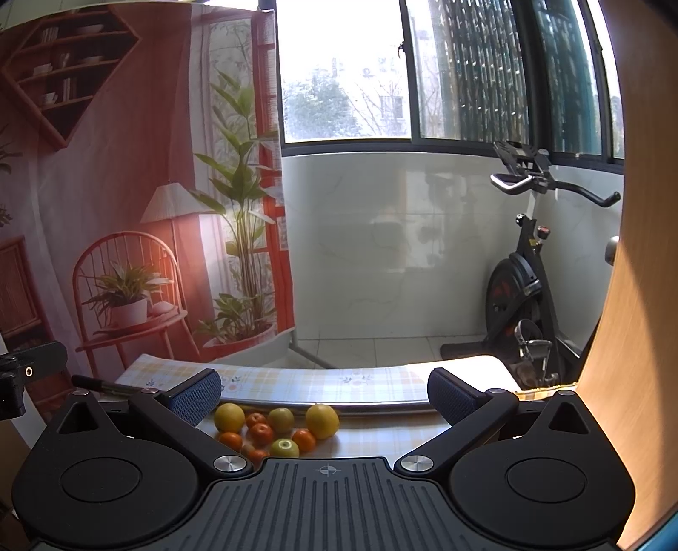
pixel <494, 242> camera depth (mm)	1513
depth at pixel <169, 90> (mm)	861
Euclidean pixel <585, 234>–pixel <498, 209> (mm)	504
